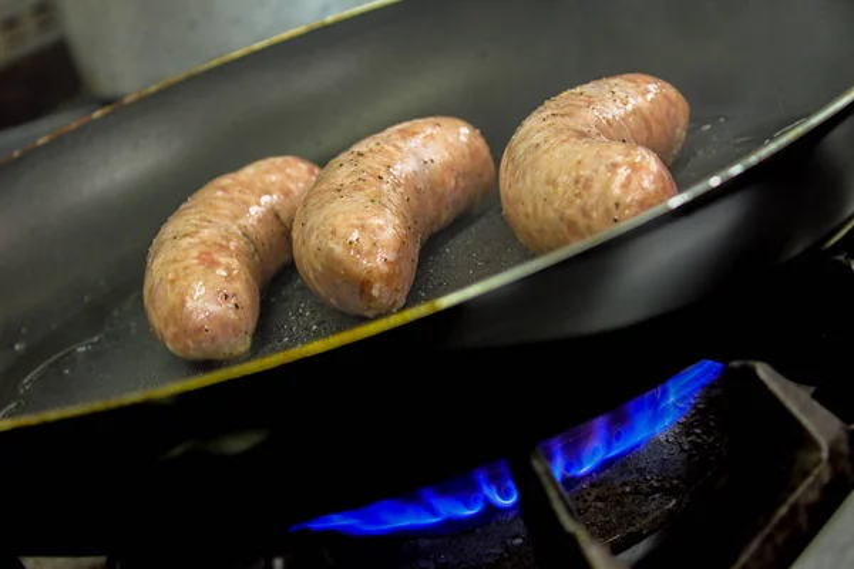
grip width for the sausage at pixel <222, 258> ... 40 millimetres
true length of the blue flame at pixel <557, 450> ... 133 millimetres
